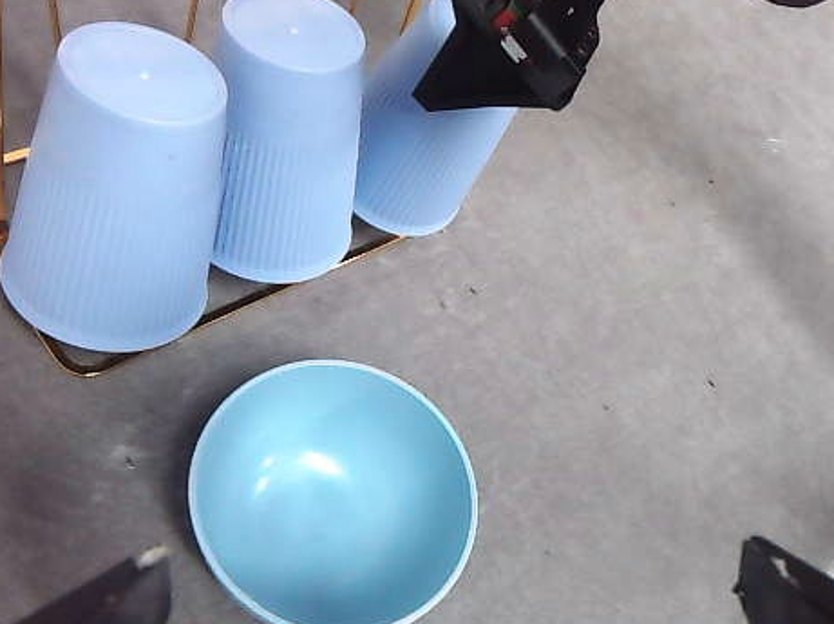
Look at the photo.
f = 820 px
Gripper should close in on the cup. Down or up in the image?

up

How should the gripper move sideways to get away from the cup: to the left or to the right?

right

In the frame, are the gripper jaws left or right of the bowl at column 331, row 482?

right

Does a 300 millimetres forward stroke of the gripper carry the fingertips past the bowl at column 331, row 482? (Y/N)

Y

